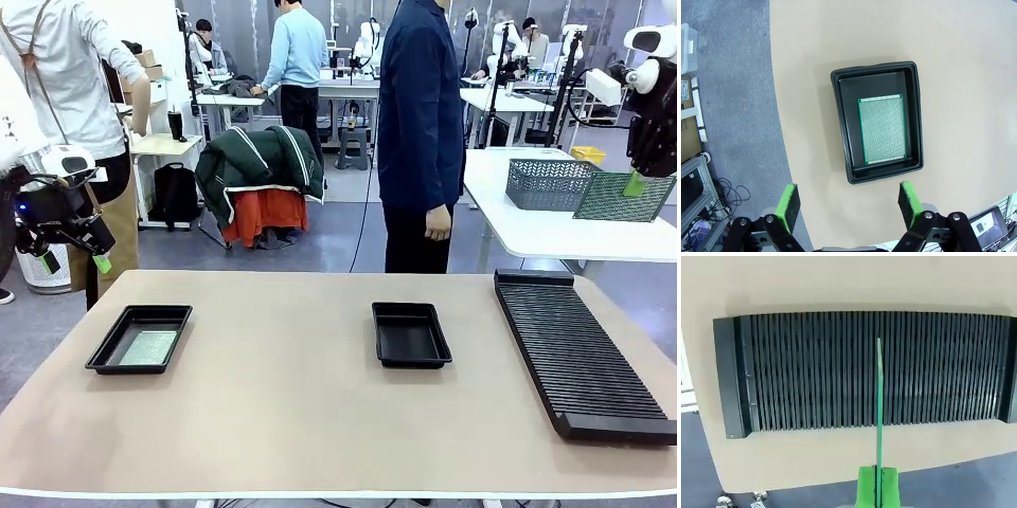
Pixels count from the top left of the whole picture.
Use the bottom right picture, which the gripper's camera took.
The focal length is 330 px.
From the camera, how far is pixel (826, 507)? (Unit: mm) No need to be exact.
1624

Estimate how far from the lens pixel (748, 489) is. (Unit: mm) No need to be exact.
548

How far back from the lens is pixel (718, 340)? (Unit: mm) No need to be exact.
429

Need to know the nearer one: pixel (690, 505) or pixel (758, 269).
pixel (758, 269)

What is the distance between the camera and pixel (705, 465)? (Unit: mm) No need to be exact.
1488

